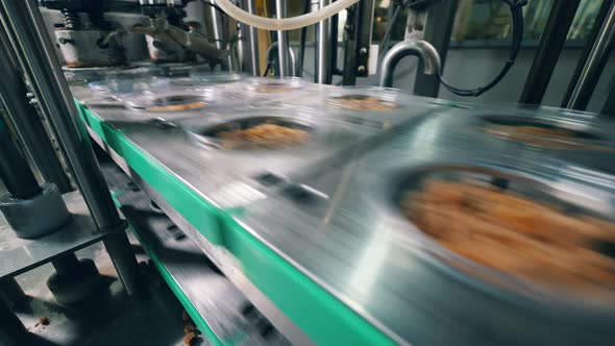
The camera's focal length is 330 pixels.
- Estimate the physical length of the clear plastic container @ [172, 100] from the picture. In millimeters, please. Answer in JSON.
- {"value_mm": 134}
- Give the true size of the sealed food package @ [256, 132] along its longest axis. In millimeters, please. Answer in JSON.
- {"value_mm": 125}
